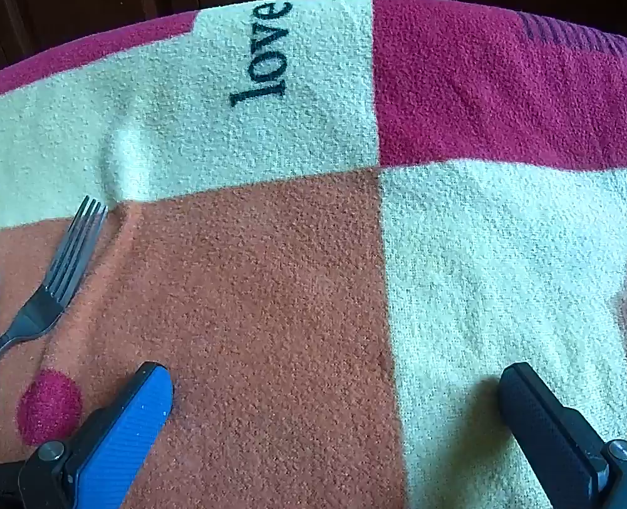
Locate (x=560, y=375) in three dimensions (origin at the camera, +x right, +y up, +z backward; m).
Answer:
(0.081, -0.040, -0.104)

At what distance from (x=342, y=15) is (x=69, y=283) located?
16.7cm

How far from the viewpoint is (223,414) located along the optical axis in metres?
0.105

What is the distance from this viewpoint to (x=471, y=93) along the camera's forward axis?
0.501ft

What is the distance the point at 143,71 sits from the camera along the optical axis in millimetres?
160

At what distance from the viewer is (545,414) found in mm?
76

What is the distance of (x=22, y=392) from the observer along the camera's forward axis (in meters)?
0.107

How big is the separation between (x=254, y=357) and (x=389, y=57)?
0.135 m

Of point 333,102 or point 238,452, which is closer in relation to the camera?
point 238,452

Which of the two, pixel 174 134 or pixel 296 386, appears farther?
pixel 174 134

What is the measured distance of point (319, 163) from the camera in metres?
0.152

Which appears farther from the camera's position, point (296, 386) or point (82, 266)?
point (82, 266)

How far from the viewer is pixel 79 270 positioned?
5.36 inches

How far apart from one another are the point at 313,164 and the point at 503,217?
0.258 feet

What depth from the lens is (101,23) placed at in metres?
0.479

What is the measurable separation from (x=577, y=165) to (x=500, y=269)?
7.9 cm

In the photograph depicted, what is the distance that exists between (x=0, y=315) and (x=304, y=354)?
5.33 inches

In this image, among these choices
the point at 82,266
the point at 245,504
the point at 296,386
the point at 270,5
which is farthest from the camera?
the point at 270,5

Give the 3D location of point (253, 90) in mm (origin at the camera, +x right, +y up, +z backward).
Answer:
(-27, 72, -158)

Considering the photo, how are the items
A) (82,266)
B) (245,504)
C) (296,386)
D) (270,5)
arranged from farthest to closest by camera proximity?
1. (270,5)
2. (82,266)
3. (296,386)
4. (245,504)

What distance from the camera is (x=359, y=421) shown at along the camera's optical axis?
0.103 m

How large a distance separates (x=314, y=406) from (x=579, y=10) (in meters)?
0.733

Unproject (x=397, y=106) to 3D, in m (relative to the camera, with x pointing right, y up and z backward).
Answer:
(0.035, 0.063, -0.153)
